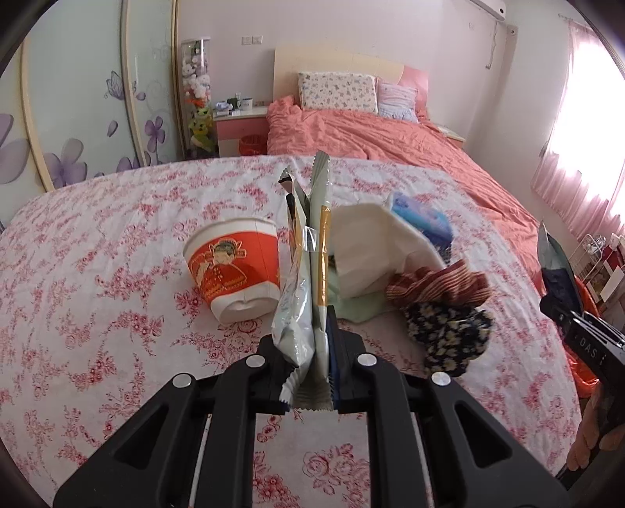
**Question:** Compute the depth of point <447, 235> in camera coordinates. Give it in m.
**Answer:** 0.210 m

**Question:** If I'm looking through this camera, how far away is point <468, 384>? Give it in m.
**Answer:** 0.155 m

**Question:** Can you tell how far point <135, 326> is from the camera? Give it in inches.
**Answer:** 6.5 in

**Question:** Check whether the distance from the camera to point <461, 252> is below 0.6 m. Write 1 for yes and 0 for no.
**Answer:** 1

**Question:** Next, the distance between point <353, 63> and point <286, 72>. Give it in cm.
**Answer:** 60.4 cm

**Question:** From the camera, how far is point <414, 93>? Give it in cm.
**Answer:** 178.0 cm

